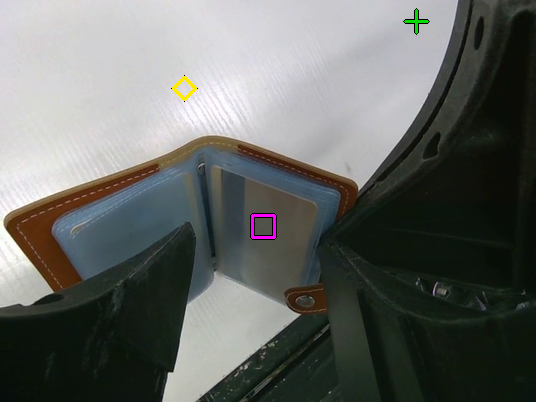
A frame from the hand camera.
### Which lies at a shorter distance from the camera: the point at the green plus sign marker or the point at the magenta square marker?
point at the magenta square marker

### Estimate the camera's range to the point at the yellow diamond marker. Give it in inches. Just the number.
10

